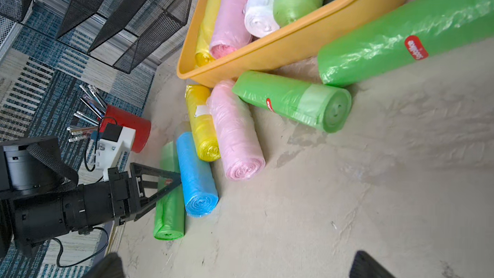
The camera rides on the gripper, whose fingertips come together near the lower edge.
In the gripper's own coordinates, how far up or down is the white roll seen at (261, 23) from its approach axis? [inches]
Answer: The gripper's vertical error to the white roll seen at (261, 23), expressed in its own frame, is 2.8 inches up.
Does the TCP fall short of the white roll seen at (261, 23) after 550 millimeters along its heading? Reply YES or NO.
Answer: NO
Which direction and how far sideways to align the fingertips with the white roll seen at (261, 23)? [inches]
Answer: The off-center distance of the white roll seen at (261, 23) from the gripper centerline is 1.1 inches right.
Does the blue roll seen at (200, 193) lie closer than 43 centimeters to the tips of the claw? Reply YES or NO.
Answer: YES
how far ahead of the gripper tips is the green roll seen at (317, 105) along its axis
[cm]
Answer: The approach-axis offset between the TCP and the green roll seen at (317, 105) is 14.4 centimeters.
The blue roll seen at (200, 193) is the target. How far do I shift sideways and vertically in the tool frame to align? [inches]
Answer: To line the gripper up with the blue roll seen at (200, 193) in its own frame, it should move 1.9 inches left and 4.9 inches down.
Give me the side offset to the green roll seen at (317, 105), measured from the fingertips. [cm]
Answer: To line the gripper up with the green roll seen at (317, 105), it needs to move 7.4 centimeters right.
